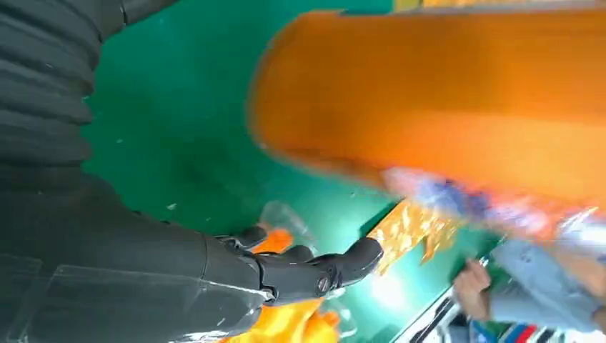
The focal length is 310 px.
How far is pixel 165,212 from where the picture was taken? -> About 23.9 centimeters from the camera.
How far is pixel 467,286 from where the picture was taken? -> About 77.2 centimeters from the camera.
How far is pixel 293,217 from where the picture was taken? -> About 32.5 centimeters from the camera.
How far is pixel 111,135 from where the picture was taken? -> About 19.3 centimeters from the camera.
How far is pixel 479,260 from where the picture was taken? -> About 81.3 centimeters from the camera.
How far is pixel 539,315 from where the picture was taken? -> About 73.4 centimeters from the camera.
